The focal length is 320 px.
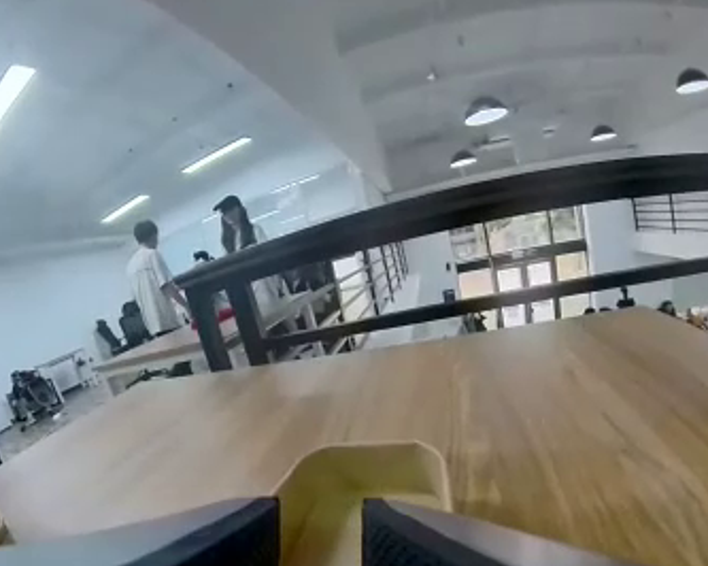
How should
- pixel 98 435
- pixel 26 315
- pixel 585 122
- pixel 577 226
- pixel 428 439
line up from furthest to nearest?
pixel 577 226, pixel 585 122, pixel 26 315, pixel 98 435, pixel 428 439

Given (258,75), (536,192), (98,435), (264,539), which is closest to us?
(264,539)

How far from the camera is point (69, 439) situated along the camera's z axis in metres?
0.438

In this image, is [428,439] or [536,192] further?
[536,192]

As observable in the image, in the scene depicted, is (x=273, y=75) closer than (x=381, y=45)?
Yes

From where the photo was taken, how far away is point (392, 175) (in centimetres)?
708.4

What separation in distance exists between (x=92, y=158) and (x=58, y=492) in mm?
5669

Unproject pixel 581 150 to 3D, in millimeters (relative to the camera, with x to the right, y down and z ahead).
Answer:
(4159, -2542, 5311)

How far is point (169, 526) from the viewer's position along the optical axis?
2.36 inches

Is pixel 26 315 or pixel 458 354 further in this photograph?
pixel 26 315

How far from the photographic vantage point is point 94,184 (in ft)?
15.193

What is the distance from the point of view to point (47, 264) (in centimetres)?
433.2

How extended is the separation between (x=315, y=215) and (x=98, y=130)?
3.696 m

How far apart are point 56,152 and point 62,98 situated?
1.109 m

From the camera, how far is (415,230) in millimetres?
660

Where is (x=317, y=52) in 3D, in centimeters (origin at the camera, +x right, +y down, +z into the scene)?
(-30.1, -229.0, 291.9)

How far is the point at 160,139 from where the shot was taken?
4.601m

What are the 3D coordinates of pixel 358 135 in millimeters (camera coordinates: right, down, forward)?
(86, -2130, 4570)

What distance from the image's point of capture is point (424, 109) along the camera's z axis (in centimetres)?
559.8

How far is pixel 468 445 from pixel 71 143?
18.106 feet

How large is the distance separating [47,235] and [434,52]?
273.96 inches

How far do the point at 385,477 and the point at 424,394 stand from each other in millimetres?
179

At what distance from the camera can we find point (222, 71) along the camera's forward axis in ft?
12.469
